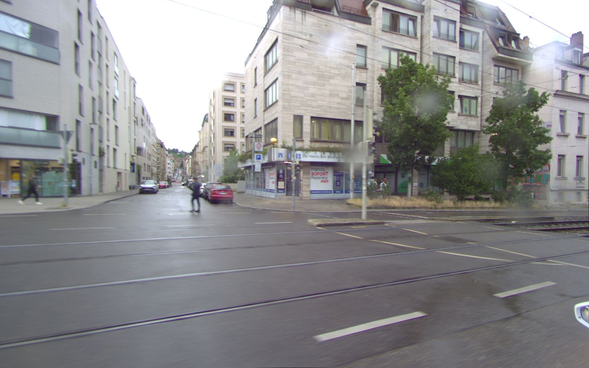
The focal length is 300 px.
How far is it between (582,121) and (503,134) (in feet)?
50.2

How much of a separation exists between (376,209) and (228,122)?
145ft

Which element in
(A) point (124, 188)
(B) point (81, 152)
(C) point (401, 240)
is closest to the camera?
(C) point (401, 240)

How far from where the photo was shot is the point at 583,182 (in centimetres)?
3232

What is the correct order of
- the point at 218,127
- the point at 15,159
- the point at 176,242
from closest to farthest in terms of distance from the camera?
1. the point at 176,242
2. the point at 15,159
3. the point at 218,127

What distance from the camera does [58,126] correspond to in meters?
21.7

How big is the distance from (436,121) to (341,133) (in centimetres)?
825

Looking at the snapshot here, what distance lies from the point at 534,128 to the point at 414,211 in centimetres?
1547

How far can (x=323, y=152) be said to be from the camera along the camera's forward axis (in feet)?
78.9

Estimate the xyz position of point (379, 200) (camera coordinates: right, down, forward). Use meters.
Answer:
(6.02, 1.02, 22.10)

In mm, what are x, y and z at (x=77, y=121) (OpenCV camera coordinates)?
(-17273, -4894, 23745)

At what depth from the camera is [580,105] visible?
31.8 meters

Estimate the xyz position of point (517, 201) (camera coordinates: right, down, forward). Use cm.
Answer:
(1891, 130, 2593)

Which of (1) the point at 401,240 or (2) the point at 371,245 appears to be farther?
(1) the point at 401,240

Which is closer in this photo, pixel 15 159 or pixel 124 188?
pixel 15 159

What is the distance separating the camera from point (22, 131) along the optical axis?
65.4 feet

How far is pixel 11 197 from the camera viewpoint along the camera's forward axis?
69.9 feet

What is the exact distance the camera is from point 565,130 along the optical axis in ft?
102

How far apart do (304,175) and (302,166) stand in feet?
2.28

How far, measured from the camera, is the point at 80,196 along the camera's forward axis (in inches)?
962

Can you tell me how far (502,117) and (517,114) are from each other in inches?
50.6

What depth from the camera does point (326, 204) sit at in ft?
70.8

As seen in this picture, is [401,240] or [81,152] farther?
[81,152]
